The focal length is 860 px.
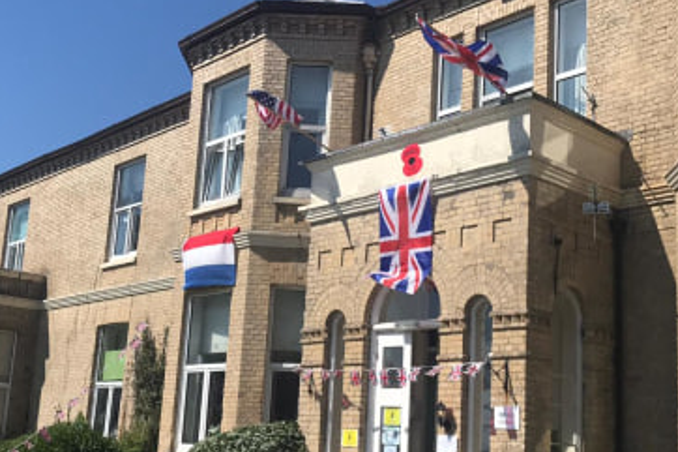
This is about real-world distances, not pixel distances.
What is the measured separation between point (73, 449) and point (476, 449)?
8.57 metres

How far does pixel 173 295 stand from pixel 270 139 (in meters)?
4.38

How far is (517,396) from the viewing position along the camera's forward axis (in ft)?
30.1

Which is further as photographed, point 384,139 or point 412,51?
point 412,51

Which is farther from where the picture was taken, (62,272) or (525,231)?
(62,272)

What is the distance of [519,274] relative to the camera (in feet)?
31.1

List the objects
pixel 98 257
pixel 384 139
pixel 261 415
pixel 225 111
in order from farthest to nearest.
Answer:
1. pixel 98 257
2. pixel 225 111
3. pixel 261 415
4. pixel 384 139

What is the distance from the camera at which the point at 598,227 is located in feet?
35.1

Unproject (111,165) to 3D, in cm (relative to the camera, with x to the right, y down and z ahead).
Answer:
(-546, -143, 2072)

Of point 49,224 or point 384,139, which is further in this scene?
point 49,224

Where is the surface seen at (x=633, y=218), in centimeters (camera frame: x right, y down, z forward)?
(374, -9, 1081)

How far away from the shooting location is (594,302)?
10335mm

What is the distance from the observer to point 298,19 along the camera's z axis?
15.4 m

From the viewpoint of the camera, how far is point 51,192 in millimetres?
22827

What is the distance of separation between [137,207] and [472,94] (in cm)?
956

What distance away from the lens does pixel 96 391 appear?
19.1 metres

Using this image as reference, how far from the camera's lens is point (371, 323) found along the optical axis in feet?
37.3

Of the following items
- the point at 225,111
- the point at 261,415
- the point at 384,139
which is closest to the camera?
the point at 384,139

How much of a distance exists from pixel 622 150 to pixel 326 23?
6158 mm

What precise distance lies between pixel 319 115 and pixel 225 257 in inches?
118

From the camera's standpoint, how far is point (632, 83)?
11394 mm

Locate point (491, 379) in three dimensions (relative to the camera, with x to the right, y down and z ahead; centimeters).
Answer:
(173, 174, 958)

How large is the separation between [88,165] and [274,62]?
8.16 meters
